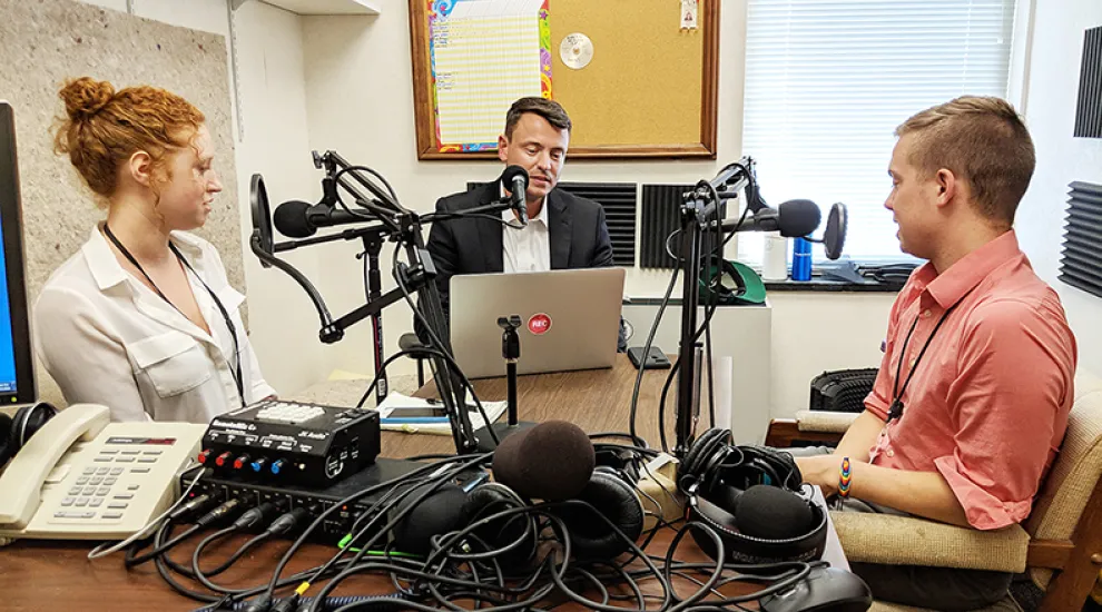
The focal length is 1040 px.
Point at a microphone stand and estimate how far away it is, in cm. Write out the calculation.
Location: (406, 274)
Endpoints: (315, 154), (478, 447)
Size in pixels = sqrt((478 - 315)**2 + (447 - 154)**2) = 335 px
Actual size ~ 45.8 cm
Depth = focal length * actual size / size in pixels = 1040 * 45.8 / 335 = 142.2 cm
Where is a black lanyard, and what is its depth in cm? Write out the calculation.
Location: (206, 286)
Endpoints: (106, 224), (244, 404)
Size in pixels = sqrt((244 - 106)**2 + (404 - 224)**2) = 227 px
Actual size ~ 44.2 cm
Depth = focal length * actual size / size in pixels = 1040 * 44.2 / 227 = 202.5 cm
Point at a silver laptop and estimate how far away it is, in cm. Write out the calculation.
Location: (544, 315)
Endpoints: (451, 326), (618, 313)
Size in pixels = sqrt((618 - 451)**2 + (326 - 313)**2) = 168 px
Actual size ~ 32.8 cm
Depth = focal length * actual size / size in pixels = 1040 * 32.8 / 168 = 203.0 cm
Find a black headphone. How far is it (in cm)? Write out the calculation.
Location: (750, 502)
Endpoints: (687, 453), (822, 555)
Size in pixels = sqrt((822 - 687)**2 + (555 - 453)**2) = 169 px
Actual size ~ 20.1 cm
Depth = focal length * actual size / size in pixels = 1040 * 20.1 / 169 = 123.7 cm
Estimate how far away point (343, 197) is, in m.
1.439
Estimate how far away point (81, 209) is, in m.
2.166
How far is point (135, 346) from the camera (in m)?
1.760
